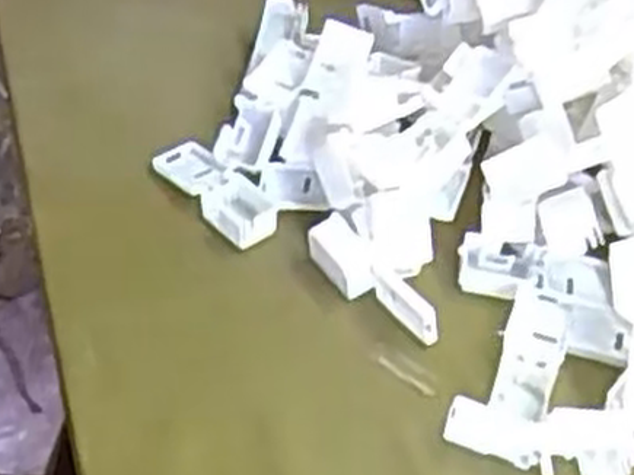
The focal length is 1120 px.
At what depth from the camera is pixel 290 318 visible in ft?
1.237

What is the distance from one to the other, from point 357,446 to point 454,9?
175mm

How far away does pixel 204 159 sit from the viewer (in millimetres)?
413

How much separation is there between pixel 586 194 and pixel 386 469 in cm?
12.3

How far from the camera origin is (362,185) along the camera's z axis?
38.9cm

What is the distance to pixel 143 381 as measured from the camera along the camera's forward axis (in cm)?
35.6

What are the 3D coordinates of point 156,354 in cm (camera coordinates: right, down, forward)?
(-5.2, 3.8, 36.4)

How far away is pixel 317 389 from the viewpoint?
13.97 inches

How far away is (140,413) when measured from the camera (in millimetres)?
346

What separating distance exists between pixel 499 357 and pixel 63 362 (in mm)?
139

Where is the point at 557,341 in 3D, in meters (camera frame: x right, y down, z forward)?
(0.077, 0.033, 0.365)

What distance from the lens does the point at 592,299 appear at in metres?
0.384

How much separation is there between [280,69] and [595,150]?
0.118 m

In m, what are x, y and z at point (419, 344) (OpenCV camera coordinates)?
(0.033, 0.035, 0.370)

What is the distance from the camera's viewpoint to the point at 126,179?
0.417 metres

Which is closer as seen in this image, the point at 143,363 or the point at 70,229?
the point at 143,363

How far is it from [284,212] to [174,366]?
0.072 m

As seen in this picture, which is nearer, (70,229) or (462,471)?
(462,471)

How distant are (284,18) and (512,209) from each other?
5.46 inches

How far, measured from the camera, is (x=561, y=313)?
0.373 m
